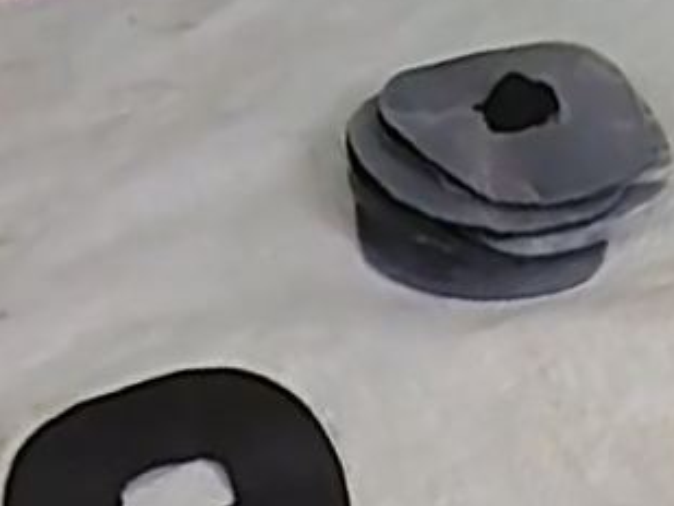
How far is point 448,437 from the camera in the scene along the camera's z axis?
1.269ft

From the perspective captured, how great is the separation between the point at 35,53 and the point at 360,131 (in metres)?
0.13

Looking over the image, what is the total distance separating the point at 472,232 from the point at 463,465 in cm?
7.2

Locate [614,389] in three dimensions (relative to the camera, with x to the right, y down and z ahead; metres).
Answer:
(0.076, 0.038, 0.393)

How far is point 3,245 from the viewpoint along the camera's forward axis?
0.44 m

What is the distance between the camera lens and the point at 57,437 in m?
0.39

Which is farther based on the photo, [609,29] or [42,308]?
[609,29]

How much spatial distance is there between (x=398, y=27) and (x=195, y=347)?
16.4cm

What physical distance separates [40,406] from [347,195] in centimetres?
11.6

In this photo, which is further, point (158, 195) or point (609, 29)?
point (609, 29)

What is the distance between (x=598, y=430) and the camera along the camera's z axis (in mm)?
386

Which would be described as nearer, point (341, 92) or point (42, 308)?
point (42, 308)

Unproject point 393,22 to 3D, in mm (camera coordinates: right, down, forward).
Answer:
(20, -83, 515)

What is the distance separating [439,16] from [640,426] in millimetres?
194

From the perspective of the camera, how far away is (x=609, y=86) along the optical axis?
45.8 cm

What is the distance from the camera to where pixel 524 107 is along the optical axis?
0.45 m

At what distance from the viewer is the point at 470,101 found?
1.479 feet

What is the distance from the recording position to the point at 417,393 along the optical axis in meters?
0.40

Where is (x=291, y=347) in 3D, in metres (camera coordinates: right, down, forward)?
(-0.013, 0.026, 0.407)

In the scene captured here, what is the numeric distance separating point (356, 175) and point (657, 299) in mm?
100

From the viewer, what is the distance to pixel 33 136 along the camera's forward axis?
47.2cm
